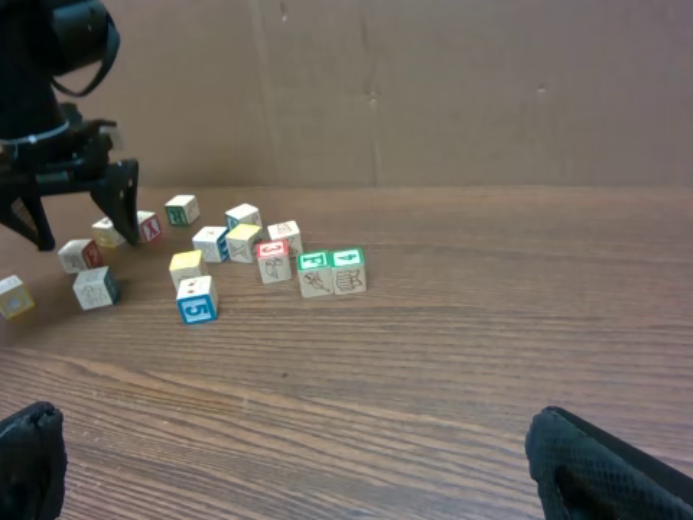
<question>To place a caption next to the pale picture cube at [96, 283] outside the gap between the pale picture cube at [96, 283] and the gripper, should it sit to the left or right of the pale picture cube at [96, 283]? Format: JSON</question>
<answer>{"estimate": "left"}</answer>
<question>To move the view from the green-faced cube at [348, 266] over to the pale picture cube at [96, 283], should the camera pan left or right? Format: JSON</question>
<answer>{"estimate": "left"}</answer>
